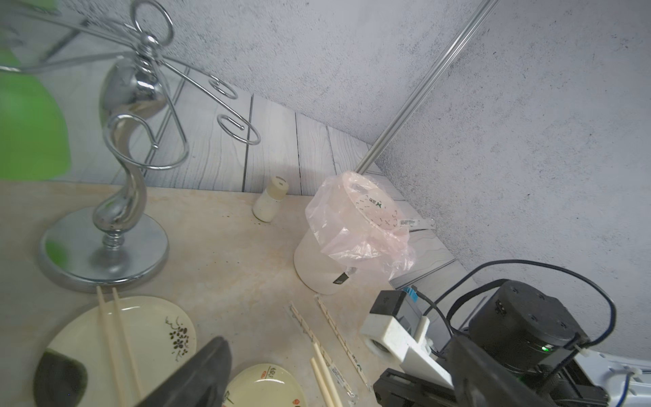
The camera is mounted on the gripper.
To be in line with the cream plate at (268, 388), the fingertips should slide 10.6 cm to the left.
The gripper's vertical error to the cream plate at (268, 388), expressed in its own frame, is 31.0 cm down.
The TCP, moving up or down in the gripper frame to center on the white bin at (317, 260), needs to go 22.9 cm down.
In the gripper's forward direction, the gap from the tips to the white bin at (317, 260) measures 35.3 cm.
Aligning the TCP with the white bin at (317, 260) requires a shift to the left.
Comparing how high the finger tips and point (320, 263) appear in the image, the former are lower.
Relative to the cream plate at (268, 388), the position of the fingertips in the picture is higher.
